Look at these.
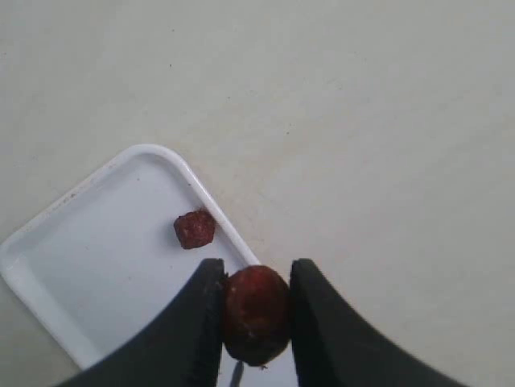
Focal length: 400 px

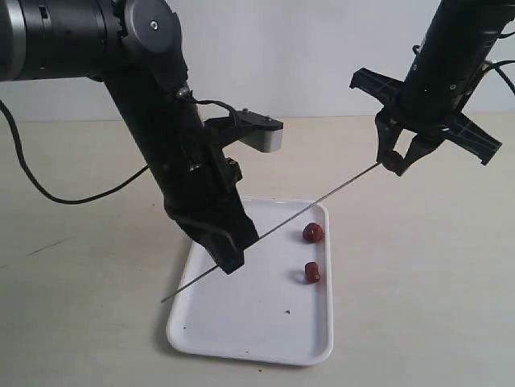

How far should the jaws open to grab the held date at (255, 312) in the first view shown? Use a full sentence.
The held date at (255, 312) in the first view shown is roughly 18 millimetres across.
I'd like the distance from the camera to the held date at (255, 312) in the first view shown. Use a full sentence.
Seen from the camera, the held date at (255, 312) in the first view shown lies at a depth of 104 millimetres.
